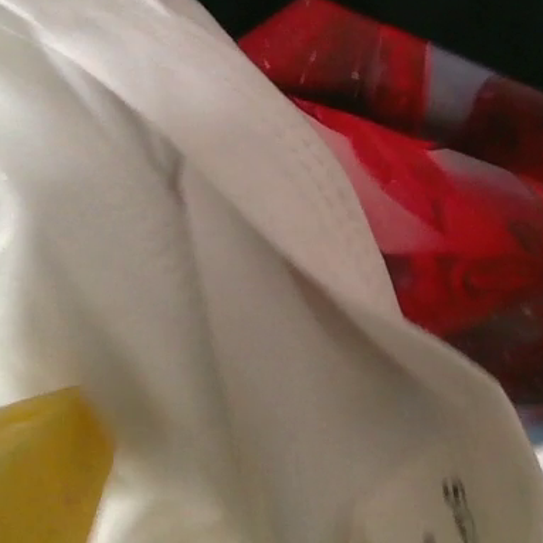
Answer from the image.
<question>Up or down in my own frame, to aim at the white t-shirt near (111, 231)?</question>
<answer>up</answer>
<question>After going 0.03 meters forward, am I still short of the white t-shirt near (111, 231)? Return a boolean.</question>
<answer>False</answer>
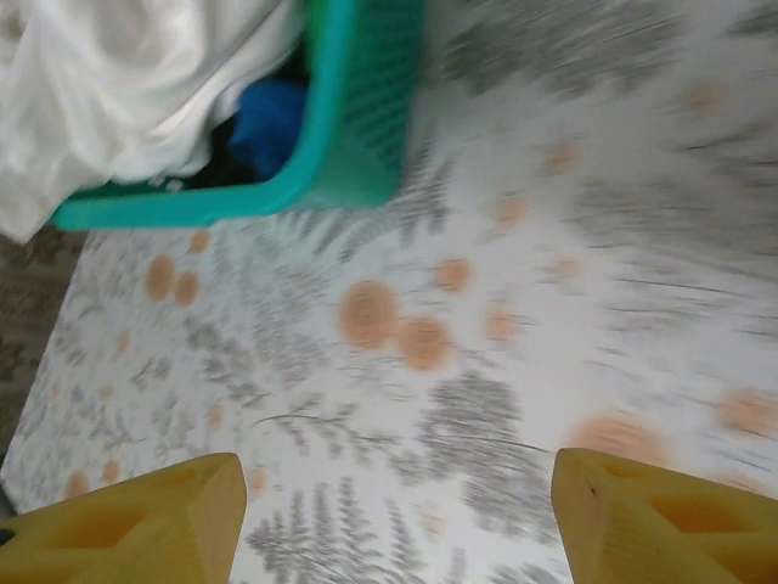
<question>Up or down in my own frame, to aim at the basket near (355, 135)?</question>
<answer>up</answer>
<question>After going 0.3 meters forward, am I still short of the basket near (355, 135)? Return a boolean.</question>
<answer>False</answer>
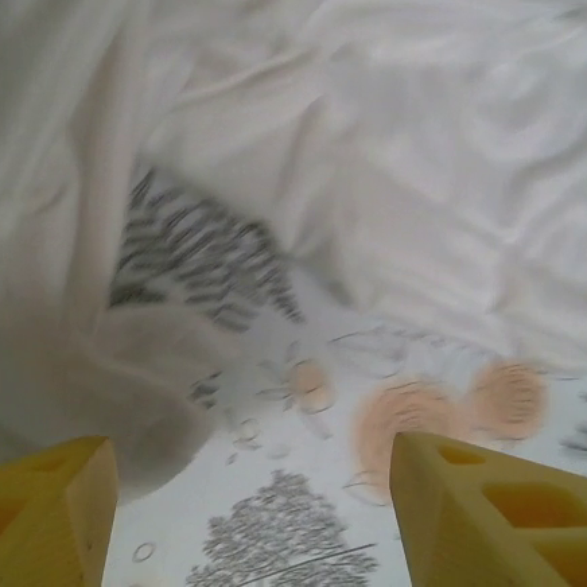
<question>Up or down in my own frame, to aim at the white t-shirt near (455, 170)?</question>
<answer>up</answer>
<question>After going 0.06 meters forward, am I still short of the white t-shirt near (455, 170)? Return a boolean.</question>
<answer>True</answer>
